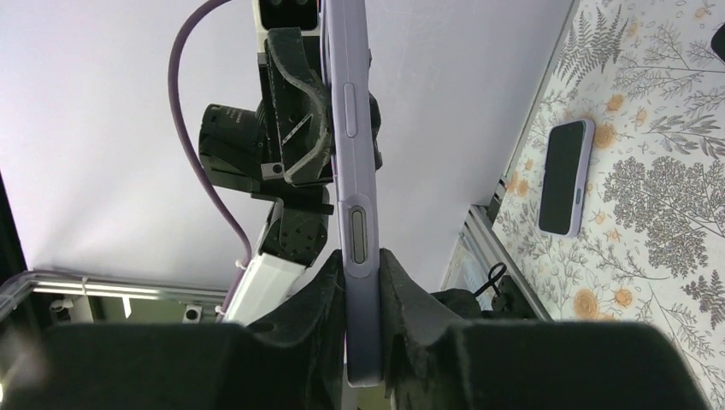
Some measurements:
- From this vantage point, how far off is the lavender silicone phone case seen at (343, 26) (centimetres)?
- about 12 centimeters
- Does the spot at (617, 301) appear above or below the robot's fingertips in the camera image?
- below
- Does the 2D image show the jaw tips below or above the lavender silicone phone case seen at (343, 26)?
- below
